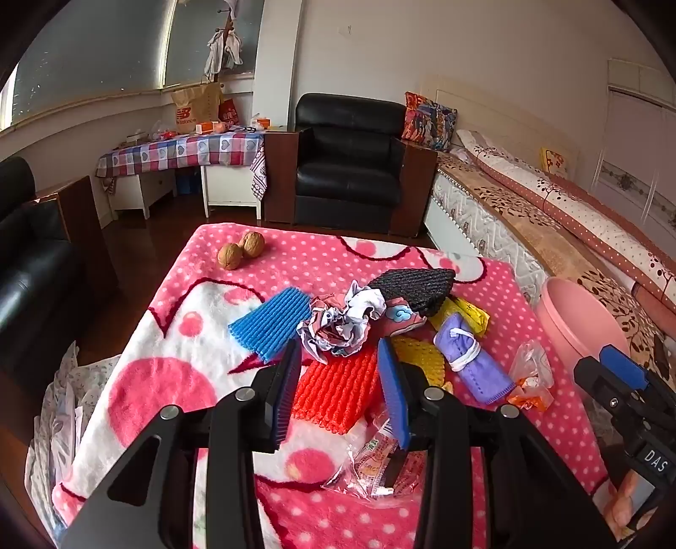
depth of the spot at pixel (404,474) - 0.13 m
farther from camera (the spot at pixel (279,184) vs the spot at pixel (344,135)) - the spot at pixel (344,135)
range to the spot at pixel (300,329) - 0.21 m
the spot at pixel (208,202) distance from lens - 1.44 m
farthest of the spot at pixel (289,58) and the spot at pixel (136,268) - the spot at pixel (289,58)
